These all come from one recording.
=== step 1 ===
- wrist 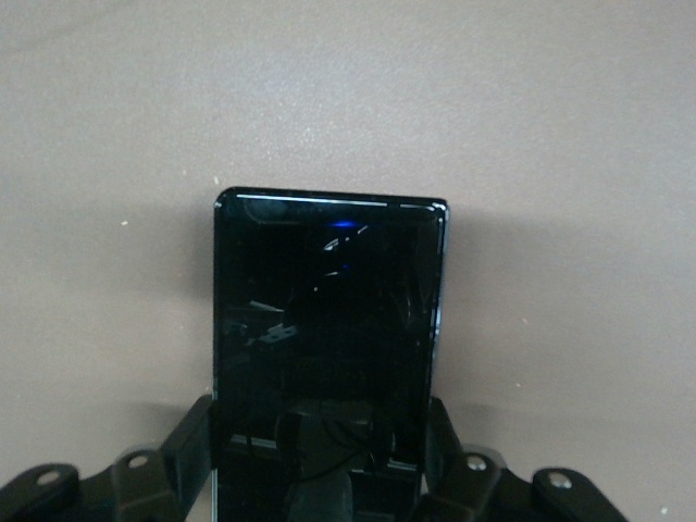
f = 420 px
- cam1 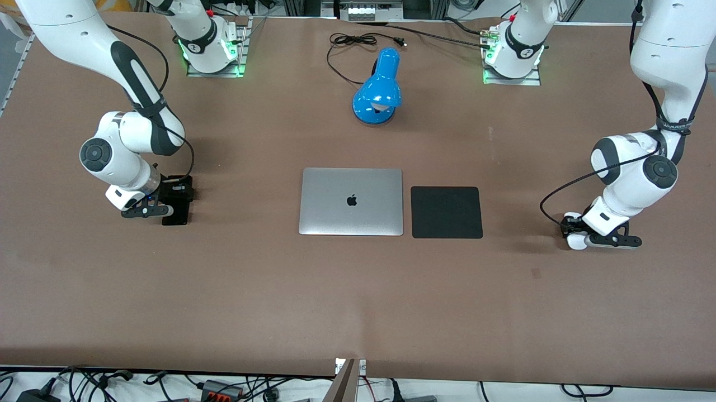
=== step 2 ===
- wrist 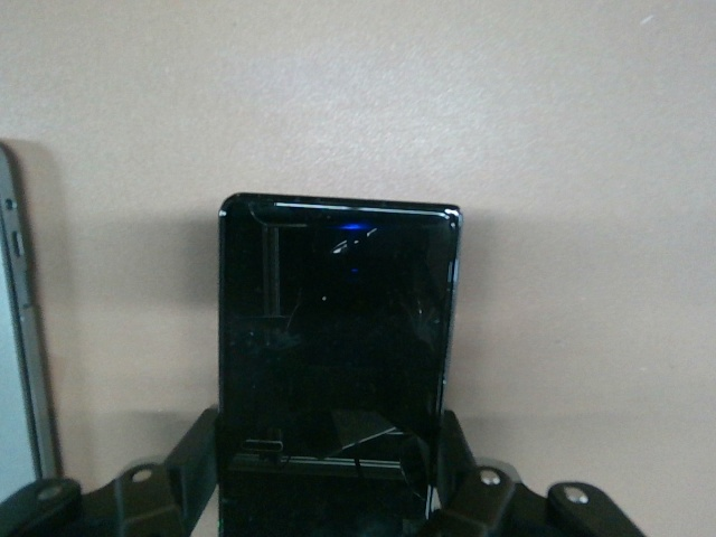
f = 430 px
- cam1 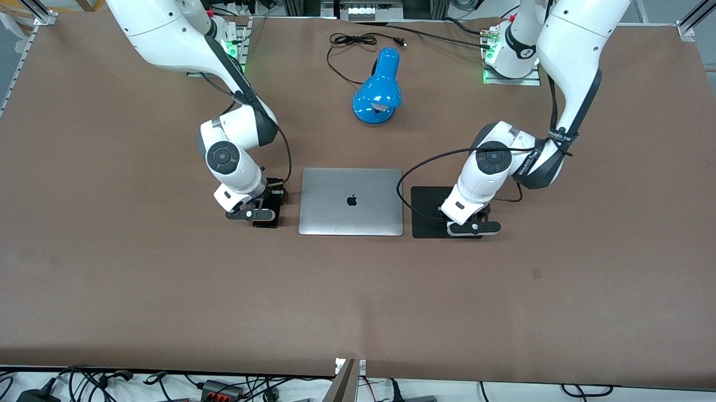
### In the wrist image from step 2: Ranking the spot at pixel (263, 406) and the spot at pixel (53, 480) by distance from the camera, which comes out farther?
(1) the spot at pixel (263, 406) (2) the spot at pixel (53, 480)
(1)

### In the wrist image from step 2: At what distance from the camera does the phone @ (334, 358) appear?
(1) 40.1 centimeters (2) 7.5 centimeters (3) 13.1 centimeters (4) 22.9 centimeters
(3)

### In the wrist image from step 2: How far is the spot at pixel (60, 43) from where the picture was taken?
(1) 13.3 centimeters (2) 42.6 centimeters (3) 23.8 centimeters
(1)

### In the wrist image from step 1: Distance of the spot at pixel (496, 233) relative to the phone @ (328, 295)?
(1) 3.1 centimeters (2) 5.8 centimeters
(2)

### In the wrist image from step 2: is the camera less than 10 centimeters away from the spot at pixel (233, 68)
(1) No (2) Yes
(1)

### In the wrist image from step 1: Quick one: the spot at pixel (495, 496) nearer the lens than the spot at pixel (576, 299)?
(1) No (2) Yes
(2)

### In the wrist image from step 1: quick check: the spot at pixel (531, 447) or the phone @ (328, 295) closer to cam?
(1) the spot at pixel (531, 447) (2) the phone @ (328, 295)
(2)

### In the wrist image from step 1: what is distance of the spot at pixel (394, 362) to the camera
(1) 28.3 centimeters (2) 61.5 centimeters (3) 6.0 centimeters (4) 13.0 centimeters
(4)

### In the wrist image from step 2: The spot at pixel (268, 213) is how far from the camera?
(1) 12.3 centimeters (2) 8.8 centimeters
(1)

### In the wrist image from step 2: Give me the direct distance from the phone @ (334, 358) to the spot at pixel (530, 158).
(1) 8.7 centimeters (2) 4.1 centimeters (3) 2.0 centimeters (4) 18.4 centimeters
(1)

